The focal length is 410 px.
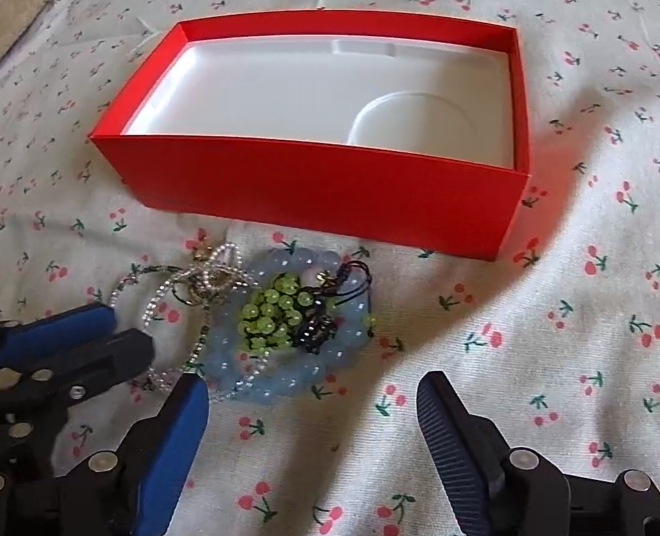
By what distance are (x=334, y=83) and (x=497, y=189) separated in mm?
94

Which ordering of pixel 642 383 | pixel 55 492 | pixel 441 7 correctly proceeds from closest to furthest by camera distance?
pixel 55 492 → pixel 642 383 → pixel 441 7

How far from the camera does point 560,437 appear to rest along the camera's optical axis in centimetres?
13.1

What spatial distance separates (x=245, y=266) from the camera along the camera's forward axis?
0.186m

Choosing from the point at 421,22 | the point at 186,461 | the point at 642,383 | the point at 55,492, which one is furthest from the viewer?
the point at 421,22

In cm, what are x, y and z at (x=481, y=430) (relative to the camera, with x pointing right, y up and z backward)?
(3.6, -3.8, -8.6)

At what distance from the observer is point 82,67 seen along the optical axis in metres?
0.282

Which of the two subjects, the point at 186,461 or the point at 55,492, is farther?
the point at 186,461

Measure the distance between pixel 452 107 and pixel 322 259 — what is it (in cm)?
8.7

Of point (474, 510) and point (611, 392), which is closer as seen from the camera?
point (474, 510)

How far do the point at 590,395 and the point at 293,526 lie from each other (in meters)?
0.127

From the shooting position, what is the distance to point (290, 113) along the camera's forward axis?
0.171 m

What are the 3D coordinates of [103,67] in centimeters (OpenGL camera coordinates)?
(-18.3, 16.6, -27.2)

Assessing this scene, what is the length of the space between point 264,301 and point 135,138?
0.285 ft

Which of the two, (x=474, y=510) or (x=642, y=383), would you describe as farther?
(x=642, y=383)

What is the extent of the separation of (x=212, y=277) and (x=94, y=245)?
78 millimetres

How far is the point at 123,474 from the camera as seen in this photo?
0.070 meters

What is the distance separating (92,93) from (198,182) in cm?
17.8

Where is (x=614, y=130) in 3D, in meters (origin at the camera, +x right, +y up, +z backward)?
(0.145, 0.070, -0.164)

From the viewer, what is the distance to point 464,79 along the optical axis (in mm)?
163

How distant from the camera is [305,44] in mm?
184

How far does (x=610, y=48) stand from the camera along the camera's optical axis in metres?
0.208

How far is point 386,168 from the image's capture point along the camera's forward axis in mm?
132
